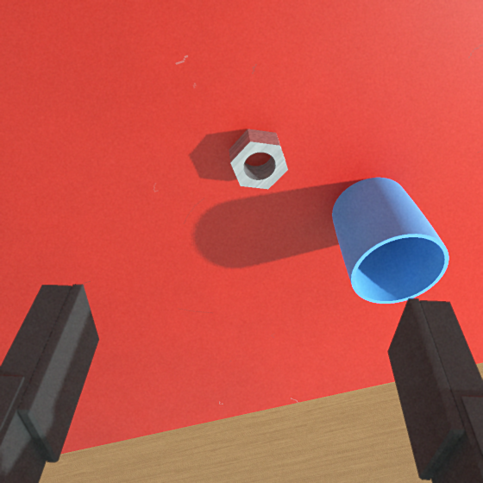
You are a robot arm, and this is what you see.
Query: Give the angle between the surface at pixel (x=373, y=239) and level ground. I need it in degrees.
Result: 90°
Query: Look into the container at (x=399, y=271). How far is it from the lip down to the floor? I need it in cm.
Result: 4 centimetres
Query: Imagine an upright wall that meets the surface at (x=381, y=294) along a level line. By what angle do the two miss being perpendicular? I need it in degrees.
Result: 89°
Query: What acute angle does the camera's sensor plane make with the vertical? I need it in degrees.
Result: 49°
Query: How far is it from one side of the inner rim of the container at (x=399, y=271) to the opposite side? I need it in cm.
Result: 3 centimetres
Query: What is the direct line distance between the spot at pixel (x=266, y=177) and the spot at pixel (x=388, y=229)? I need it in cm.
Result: 5 centimetres
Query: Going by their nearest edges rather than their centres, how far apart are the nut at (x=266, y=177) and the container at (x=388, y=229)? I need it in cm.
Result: 3 centimetres
